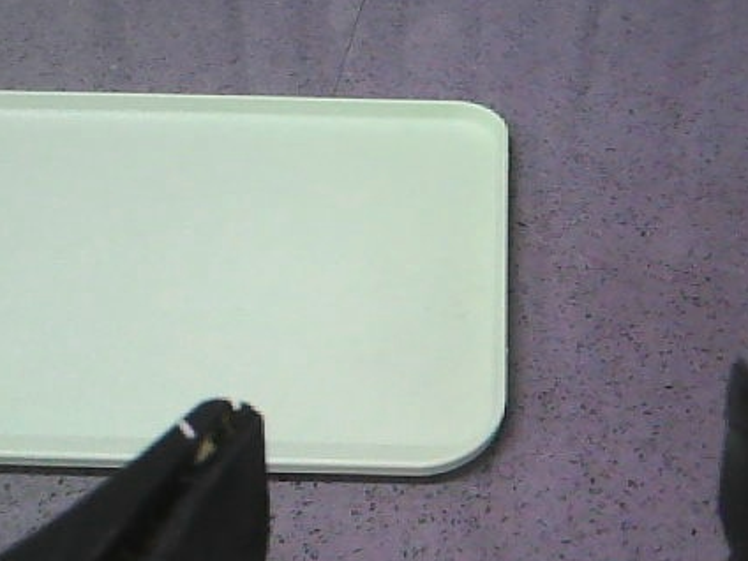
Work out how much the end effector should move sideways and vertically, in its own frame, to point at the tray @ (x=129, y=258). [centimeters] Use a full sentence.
In the tool frame, pointing the fingers straight at the tray @ (x=129, y=258) calls for a shift of 17.3 centimeters left and 10.0 centimeters down.
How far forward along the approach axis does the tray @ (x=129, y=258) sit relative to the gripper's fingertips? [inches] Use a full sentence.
Only counting the approach direction, the tray @ (x=129, y=258) is forward of the fingertip plane by 11.7 inches.
